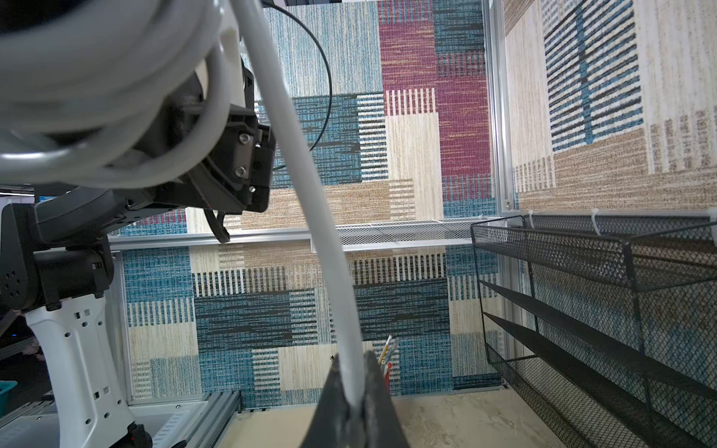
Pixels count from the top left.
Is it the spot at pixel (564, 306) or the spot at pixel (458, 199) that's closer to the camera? spot at pixel (564, 306)
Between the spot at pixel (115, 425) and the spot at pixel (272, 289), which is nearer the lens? spot at pixel (115, 425)
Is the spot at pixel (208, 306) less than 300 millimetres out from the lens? no
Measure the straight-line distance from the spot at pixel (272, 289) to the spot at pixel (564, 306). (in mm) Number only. 666
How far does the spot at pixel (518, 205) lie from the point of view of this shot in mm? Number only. 629
